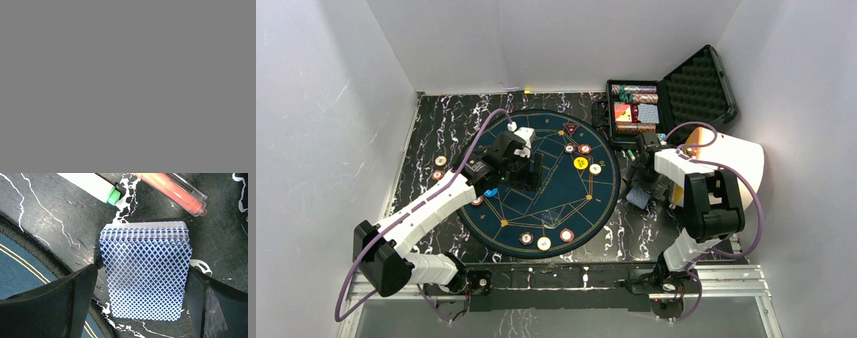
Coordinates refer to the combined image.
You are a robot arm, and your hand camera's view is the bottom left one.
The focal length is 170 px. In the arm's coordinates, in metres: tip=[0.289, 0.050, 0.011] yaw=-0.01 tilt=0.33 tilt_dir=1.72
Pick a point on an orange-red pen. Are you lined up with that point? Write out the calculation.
Orange-red pen: pixel (165, 182)
Going straight down, the gripper lands at: (138, 268)
Error right in the picture ~ 0.019 m
Error up in the picture ~ 0.075 m
Picture right, in the arm's axes = (cos(yaw), sin(yaw)) = (cos(-0.01), sin(-0.01)) = (1.000, -0.010)
Picture up, in the arm's axes = (-sin(yaw), cos(yaw)) = (0.010, 1.000)
Move = error right * picture right + error up * picture up = 0.019 * (1.000, -0.010) + 0.075 * (0.010, 1.000) = (0.020, 0.075) m
Target = tip + move = (0.289, 0.050) + (0.020, 0.075) = (0.309, 0.125) m
Length of the move = sqrt(0.020**2 + 0.075**2) = 0.078 m
Lined up (within 0.02 m)? 0.078 >= 0.02, so no
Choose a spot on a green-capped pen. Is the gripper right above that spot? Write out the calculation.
Green-capped pen: pixel (81, 178)
Going straight down, the gripper lands at: (138, 268)
Error right in the picture ~ -0.035 m
Error up in the picture ~ 0.077 m
Picture right, in the arm's axes = (cos(yaw), sin(yaw)) = (cos(-0.01), sin(-0.01)) = (1.000, -0.010)
Picture up, in the arm's axes = (-sin(yaw), cos(yaw)) = (0.010, 1.000)
Move = error right * picture right + error up * picture up = -0.035 * (1.000, -0.010) + 0.077 * (0.010, 1.000) = (-0.034, 0.077) m
Target = tip + move = (0.289, 0.050) + (-0.034, 0.077) = (0.255, 0.127) m
Length of the move = sqrt((-0.034)**2 + 0.077**2) = 0.084 m
Lined up (within 0.02 m)? 0.084 >= 0.02, so no
